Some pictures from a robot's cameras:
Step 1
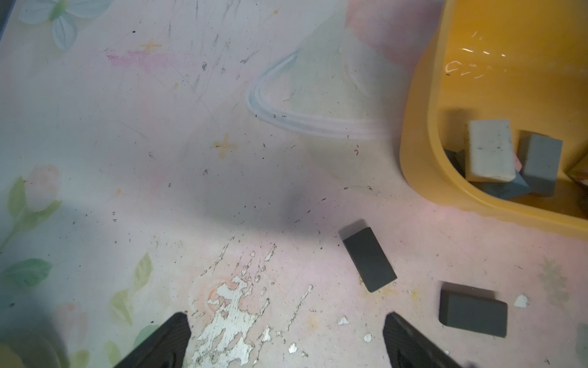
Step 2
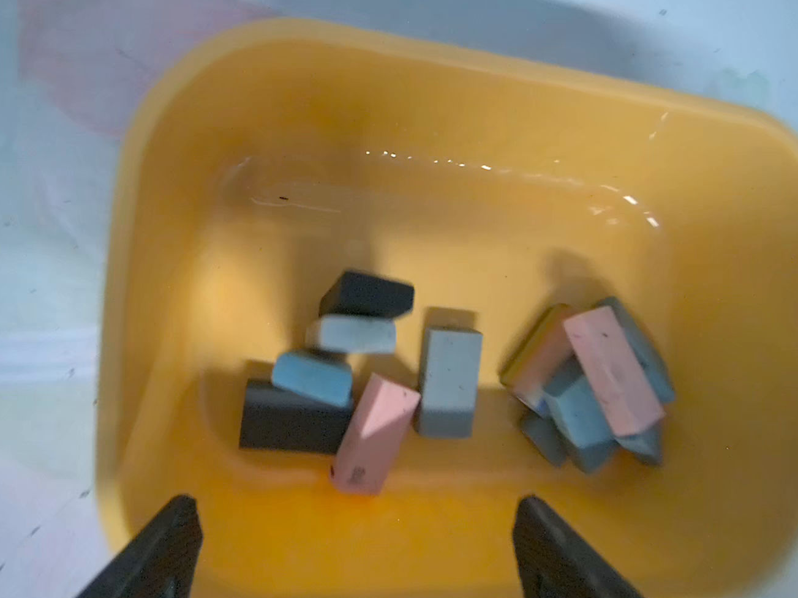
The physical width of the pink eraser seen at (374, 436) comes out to 2.3cm.
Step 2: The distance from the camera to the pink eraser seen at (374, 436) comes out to 16.4cm.
